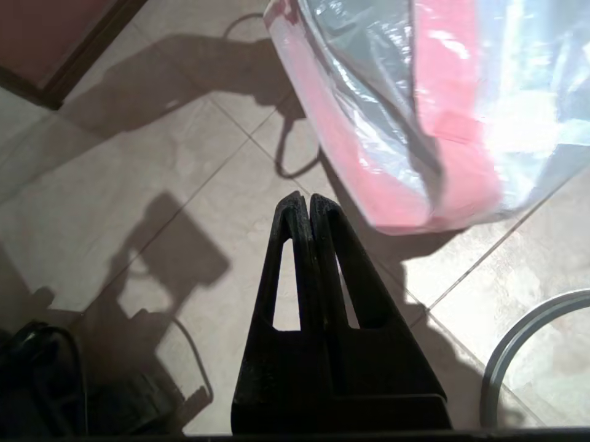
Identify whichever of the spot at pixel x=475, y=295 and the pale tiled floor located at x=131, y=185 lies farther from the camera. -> The pale tiled floor located at x=131, y=185 is deeper.
